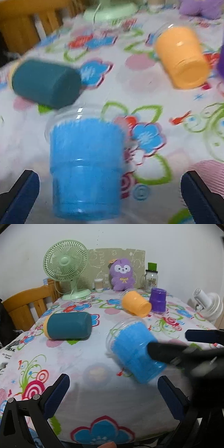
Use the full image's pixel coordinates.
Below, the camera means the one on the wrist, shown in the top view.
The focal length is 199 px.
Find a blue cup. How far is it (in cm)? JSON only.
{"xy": [85, 171], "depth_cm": 13.5}
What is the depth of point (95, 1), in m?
0.641
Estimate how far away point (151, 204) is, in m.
0.163
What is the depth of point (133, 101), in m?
0.261
